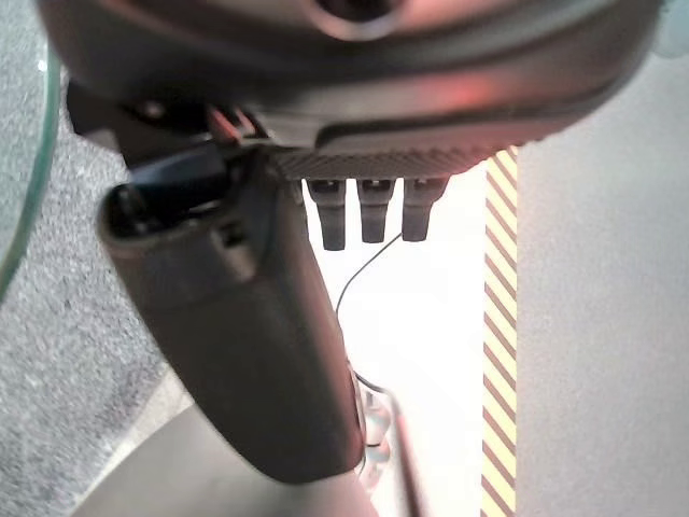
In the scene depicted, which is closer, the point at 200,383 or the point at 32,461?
the point at 200,383

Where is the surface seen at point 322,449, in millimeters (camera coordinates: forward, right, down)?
(81, -5, 45)

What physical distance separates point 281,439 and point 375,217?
10.1 centimetres

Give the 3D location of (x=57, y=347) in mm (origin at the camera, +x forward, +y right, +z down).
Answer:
(527, -460, 125)

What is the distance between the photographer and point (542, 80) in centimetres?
4.3

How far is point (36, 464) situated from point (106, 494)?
56.1cm

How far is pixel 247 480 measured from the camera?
0.366ft

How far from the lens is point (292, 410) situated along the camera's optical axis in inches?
2.79

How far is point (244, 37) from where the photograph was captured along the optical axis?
0.131 ft

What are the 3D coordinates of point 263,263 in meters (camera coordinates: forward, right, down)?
(0.054, -0.013, -0.001)

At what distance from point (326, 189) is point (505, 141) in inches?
3.04

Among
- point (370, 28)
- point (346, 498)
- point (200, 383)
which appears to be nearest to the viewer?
point (370, 28)

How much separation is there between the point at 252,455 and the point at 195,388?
26 mm

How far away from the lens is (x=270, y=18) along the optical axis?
0.038 metres

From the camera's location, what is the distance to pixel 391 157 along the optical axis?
0.228 ft

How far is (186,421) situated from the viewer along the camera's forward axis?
5.95 inches

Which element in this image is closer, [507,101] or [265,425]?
[507,101]

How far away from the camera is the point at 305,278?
63 mm

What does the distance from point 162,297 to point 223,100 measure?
0.104ft

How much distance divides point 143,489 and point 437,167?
0.162 m

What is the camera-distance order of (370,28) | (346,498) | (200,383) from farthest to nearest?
(346,498)
(200,383)
(370,28)

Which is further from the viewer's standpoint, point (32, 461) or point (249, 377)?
point (32, 461)

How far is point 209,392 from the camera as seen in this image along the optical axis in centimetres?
6.3
